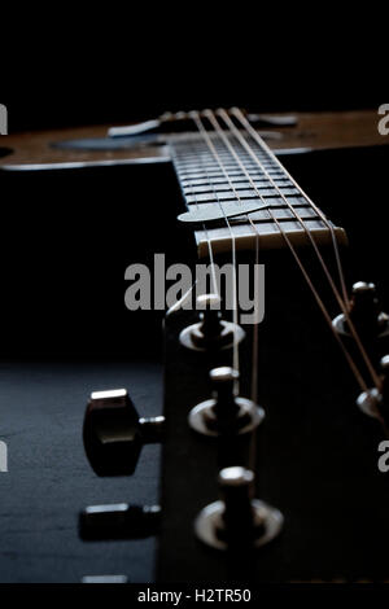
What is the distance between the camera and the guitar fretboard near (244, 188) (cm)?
around 39.4 cm
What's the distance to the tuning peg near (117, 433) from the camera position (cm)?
around 23.4 cm
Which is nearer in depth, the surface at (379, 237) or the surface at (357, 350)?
the surface at (357, 350)
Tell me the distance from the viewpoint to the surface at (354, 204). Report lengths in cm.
around 48.0 cm
